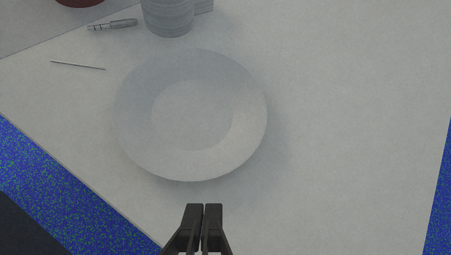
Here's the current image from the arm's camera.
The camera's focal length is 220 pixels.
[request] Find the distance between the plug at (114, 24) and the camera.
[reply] I'd say 302 mm.
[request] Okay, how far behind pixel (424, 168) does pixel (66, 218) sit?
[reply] by 679 mm
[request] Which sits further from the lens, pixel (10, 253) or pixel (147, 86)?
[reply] I think pixel (10, 253).
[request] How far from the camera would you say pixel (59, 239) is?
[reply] Roughly 918 mm from the viewpoint.
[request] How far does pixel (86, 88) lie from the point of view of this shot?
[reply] 264 mm.
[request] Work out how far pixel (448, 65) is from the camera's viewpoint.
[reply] Looks like 363 mm.
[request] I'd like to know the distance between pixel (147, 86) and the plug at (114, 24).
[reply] That's roughly 113 mm.
